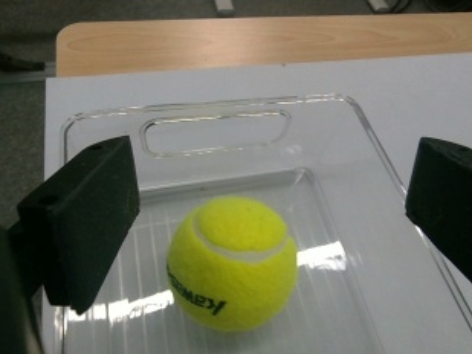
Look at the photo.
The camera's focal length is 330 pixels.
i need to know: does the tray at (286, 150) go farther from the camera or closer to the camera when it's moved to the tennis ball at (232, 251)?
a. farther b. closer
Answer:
b.
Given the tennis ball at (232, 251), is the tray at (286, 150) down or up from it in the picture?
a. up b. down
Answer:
a.
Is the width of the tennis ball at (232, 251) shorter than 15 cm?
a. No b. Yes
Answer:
b.
